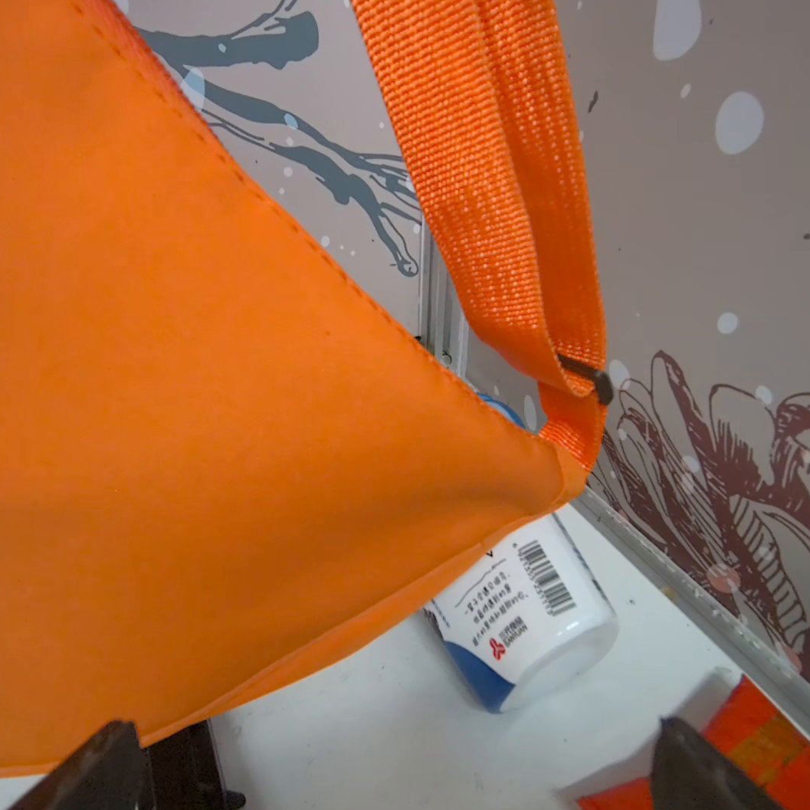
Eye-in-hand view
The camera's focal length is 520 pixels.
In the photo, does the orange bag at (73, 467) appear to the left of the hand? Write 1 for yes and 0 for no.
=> 1
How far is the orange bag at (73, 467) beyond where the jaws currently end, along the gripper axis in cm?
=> 3.0
